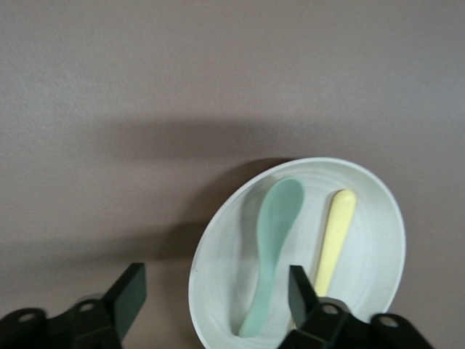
### What is the lateral distance, with direction, from the gripper tips to the spoon @ (281, 205)? [millimeters]
48 mm right

### What is the lateral distance, with direction, from the gripper tips to the plate @ (367, 274)? [millimeters]
141 mm right

### How far is the spoon @ (281, 205) displaced vertically from the end effector's aim, in the end effector frame? [millimeters]
35 mm up

### How far ahead of the fingertips, along the gripper's axis, is the plate @ (367, 274)? [millimeters]
109 mm

### How far in the gripper's pointing direction does the spoon @ (281, 205) lie beyond the fingertips? [millimeters]
64 mm

